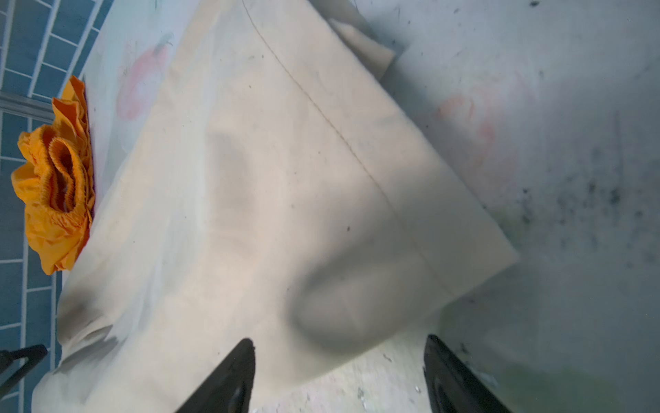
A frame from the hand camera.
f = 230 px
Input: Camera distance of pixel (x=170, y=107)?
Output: approx. 19.7 cm
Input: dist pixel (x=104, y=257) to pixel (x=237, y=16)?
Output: approx. 28.4 cm
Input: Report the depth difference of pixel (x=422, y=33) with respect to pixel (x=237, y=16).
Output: approx. -2.6 cm
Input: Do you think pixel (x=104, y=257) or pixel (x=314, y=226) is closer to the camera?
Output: pixel (x=314, y=226)
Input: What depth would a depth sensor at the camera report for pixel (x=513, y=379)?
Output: approx. 8.5 cm
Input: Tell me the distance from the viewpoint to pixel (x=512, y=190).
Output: approx. 8.8 cm
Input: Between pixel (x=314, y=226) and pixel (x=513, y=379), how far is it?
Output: approx. 9.4 cm
